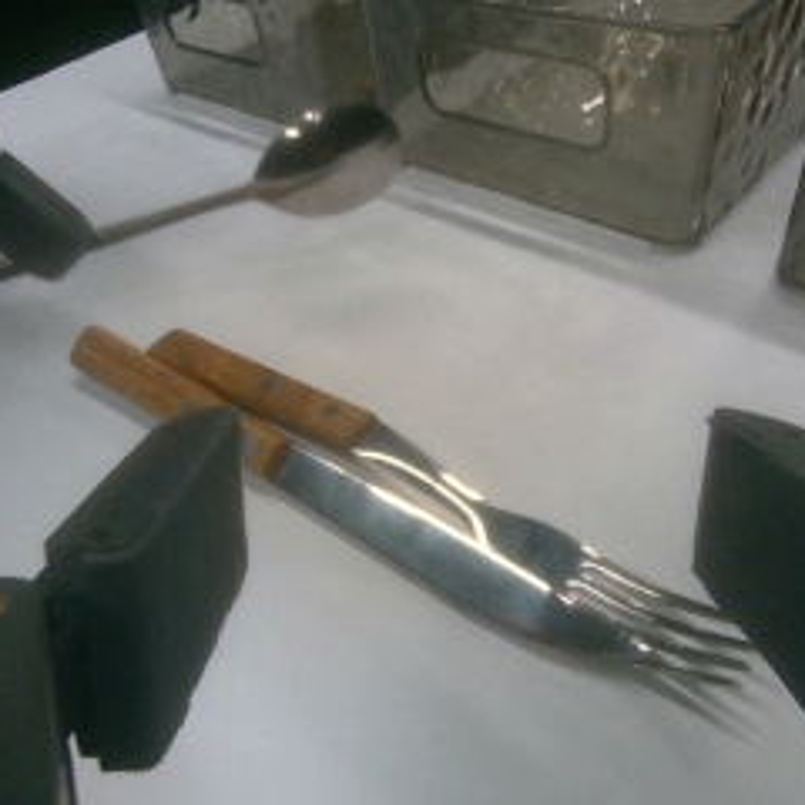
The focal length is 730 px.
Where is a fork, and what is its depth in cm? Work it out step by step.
Location: (508, 565)
Endpoints: (385, 554), (434, 467)
Span in the image = √((434 - 385)² + (554 - 467)²) = 100 px
Actual span ≈ 2.6 cm
Depth = focal length · actual span / span in the image = 730 · 2.6 / 100 = 19.0 cm
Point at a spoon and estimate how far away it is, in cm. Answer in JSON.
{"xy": [330, 162], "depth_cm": 23.7}
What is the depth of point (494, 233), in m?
0.286
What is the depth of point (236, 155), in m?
0.363
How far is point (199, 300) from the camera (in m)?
0.281
